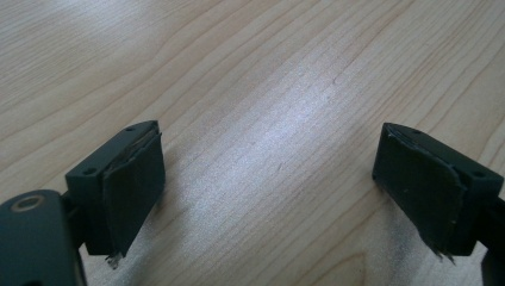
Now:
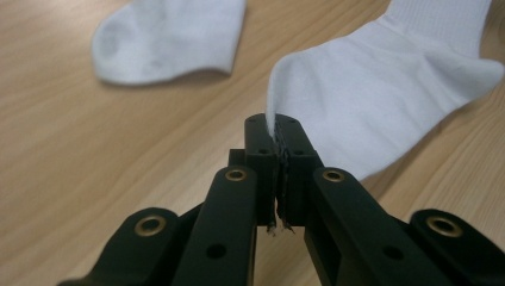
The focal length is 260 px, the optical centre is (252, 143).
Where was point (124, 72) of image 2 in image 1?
out of view
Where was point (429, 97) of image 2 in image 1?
out of view
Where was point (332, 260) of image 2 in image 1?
on the gripper
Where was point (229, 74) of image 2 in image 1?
out of view
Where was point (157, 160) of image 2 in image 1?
[208, 29]
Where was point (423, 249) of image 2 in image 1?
on the gripper
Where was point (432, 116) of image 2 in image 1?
out of view
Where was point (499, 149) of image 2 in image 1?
out of view
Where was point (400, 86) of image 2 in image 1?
out of view
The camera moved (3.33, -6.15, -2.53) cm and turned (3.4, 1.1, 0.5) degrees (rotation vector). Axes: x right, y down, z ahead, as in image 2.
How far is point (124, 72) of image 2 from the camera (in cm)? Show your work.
Same point in image 1: out of view, so can't triangulate
Estimated depth ≈ 19.1 cm
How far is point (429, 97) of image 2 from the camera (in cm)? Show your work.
Same point in image 1: out of view, so can't triangulate
Estimated depth ≈ 18.5 cm
